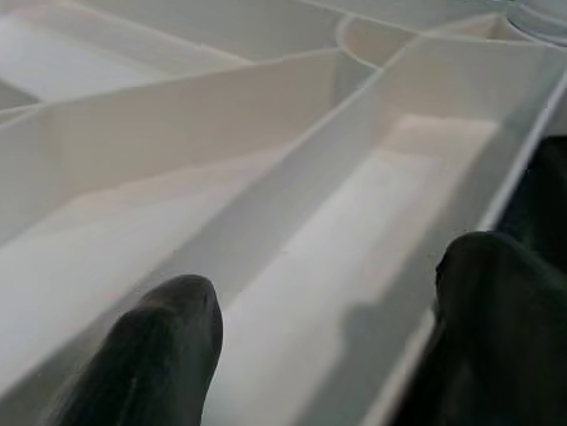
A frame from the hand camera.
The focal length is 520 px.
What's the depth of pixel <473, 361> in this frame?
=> It's 9.0 cm away.
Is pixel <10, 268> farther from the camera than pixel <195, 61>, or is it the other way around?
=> Probably pixel <195, 61>.
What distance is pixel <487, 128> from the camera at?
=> Maybe 23.1 cm.
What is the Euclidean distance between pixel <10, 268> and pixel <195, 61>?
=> Somewhere around 15.2 cm.
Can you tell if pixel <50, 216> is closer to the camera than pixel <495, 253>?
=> nope
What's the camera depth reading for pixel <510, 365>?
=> Pixel <510, 365> sits about 7.7 cm away.
